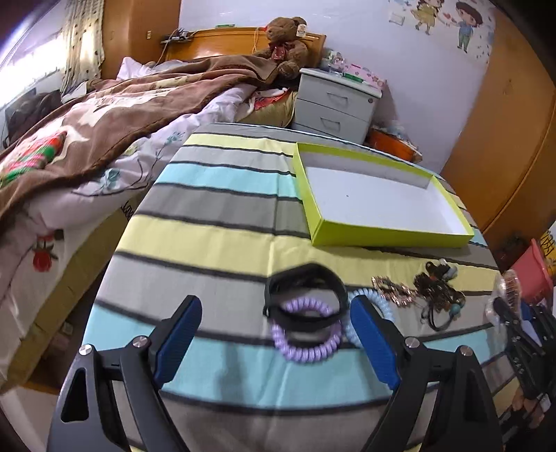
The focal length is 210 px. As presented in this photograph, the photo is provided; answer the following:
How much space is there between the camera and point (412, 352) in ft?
0.206

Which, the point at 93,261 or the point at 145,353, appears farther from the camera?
the point at 93,261

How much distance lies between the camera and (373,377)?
0.424 feet

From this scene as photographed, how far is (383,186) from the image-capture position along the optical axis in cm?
29.5

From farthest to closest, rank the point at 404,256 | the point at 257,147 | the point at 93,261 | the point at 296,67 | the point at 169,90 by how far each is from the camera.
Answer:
the point at 296,67 → the point at 169,90 → the point at 93,261 → the point at 257,147 → the point at 404,256

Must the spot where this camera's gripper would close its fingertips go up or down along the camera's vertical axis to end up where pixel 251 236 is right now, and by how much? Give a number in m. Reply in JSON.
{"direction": "up", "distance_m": 0.037}

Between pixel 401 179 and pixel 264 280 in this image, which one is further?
pixel 401 179

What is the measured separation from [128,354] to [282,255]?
0.149 metres

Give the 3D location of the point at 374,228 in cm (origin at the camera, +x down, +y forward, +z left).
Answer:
(-1.0, 18.4, -9.3)

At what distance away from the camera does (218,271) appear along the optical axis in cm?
17.1

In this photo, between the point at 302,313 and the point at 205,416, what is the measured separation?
0.107m

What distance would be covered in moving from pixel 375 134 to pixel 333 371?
127.8 cm

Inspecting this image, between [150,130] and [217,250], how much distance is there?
45.2 centimetres

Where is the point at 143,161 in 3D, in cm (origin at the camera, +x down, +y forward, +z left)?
(-16.9, 38.0, 28.6)

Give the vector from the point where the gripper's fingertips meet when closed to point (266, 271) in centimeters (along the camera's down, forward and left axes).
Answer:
(-0.8, 4.7, 0.7)

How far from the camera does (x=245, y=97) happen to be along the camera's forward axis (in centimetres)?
73.0

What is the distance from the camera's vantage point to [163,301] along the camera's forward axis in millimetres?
146

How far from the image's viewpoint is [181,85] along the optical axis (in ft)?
2.523

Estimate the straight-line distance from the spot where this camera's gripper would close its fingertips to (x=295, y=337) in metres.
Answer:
0.043

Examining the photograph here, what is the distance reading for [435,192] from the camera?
0.306 metres

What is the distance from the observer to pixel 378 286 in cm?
18.1

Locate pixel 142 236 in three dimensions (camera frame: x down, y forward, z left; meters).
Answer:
(-0.002, 0.178, 0.128)

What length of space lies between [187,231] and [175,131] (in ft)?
1.287

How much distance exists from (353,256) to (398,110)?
1.398 meters

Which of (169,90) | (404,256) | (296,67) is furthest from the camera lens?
(296,67)

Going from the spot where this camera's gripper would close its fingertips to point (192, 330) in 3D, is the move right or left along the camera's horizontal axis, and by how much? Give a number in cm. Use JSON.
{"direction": "left", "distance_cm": 4.2}

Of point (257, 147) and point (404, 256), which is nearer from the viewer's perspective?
point (404, 256)
